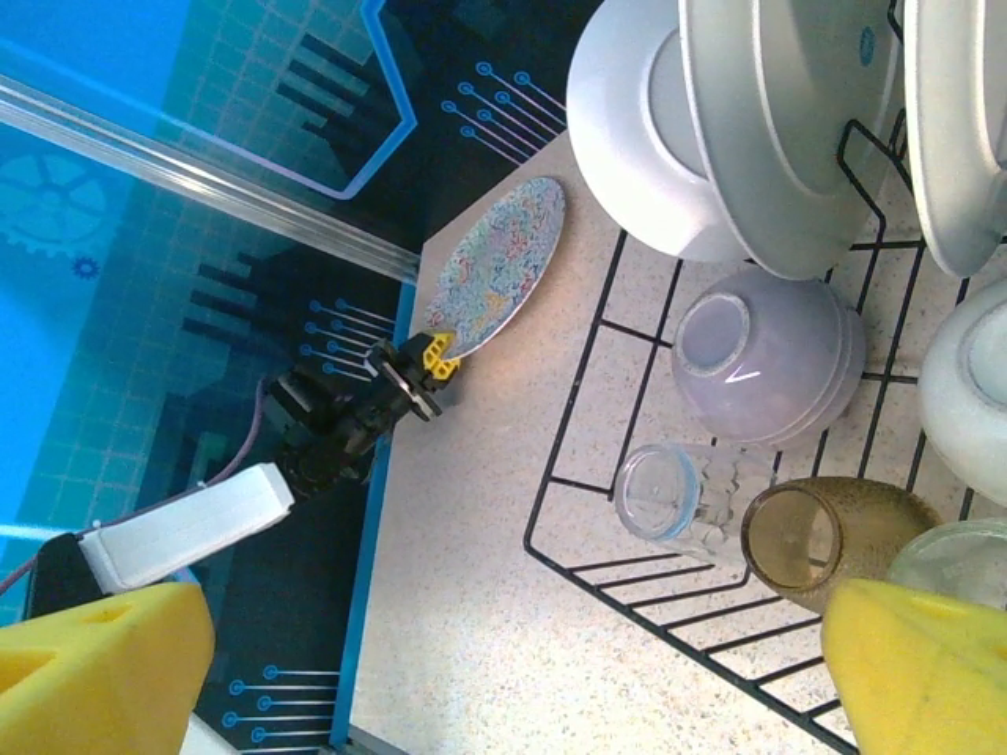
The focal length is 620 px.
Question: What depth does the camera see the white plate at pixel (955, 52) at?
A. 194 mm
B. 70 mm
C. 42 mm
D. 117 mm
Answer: A. 194 mm

